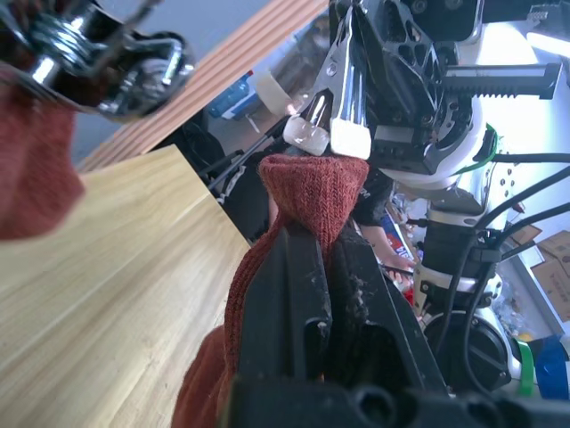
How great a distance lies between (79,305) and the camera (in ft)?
1.00

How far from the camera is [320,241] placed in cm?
7.8

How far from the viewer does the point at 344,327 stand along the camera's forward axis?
0.06m

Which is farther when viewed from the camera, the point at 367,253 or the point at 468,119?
the point at 468,119

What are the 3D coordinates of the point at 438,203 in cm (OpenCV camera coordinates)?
(12.0, -0.8, 27.2)

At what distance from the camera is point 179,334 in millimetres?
372

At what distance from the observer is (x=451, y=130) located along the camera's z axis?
0.550 feet

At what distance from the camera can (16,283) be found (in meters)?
0.27

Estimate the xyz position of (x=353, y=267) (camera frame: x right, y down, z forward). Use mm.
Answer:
(14, 10, 70)

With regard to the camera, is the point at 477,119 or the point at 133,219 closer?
the point at 477,119

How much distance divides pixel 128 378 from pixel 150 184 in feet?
1.03

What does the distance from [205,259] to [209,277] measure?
35 millimetres

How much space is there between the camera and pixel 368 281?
68mm

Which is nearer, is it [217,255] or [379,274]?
[379,274]

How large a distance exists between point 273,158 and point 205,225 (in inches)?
20.19

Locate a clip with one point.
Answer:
(330, 107)

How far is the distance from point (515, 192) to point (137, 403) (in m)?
0.34

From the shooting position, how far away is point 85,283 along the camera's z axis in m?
0.33
